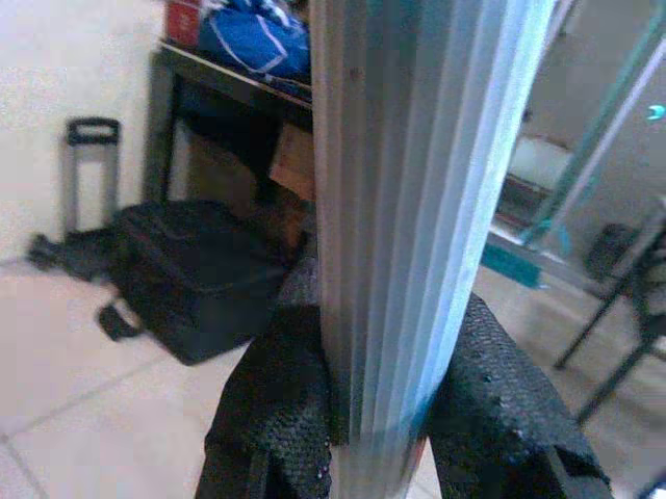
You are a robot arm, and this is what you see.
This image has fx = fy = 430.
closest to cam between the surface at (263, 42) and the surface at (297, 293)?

The surface at (297, 293)

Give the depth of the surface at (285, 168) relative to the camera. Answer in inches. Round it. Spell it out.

Forty-five inches

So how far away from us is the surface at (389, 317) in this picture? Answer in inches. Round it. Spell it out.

Two inches

